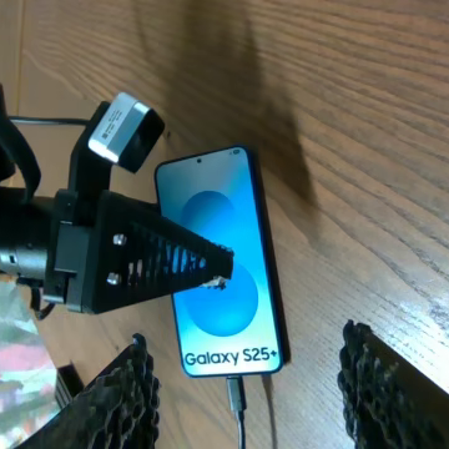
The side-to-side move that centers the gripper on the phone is 2.1 cm to the left.
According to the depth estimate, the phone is 29.0 cm from the camera.
